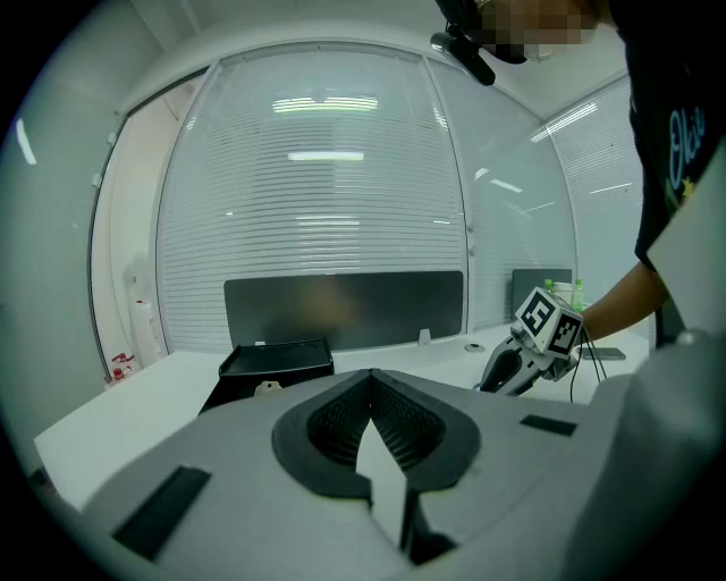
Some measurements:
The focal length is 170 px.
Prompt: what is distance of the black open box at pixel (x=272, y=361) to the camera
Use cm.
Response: 34.0 centimeters

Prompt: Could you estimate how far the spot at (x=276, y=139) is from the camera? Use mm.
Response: 468 millimeters

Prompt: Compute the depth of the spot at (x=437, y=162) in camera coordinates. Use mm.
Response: 568 millimeters

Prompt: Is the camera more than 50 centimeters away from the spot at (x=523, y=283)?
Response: Yep

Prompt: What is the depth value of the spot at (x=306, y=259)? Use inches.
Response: 20.3 inches

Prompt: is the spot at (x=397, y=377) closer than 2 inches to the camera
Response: Nope

